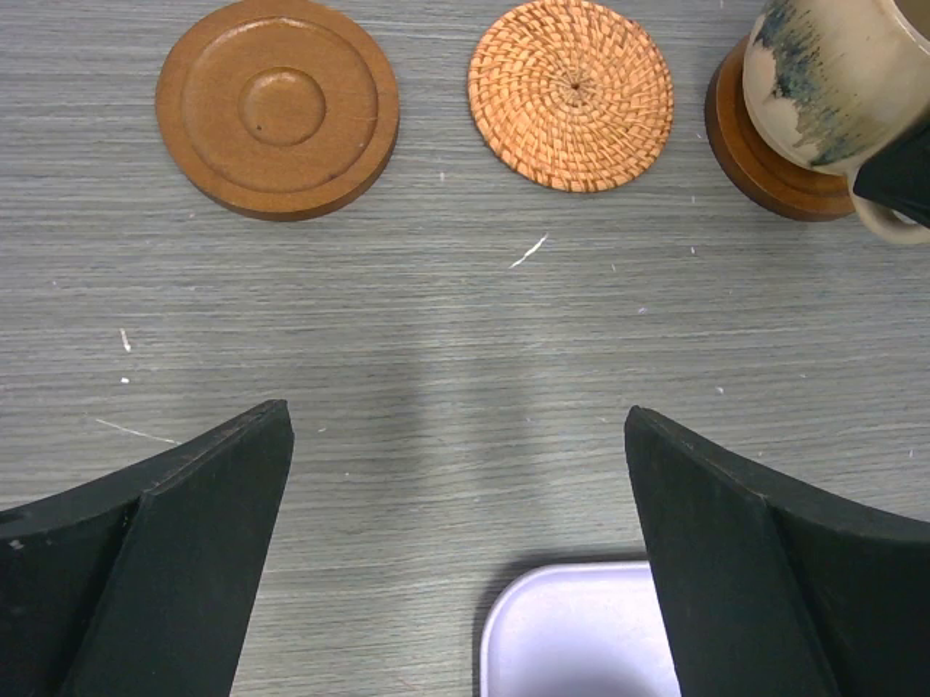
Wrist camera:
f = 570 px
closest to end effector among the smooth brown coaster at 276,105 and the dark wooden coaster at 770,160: smooth brown coaster
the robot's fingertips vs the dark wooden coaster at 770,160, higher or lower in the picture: lower
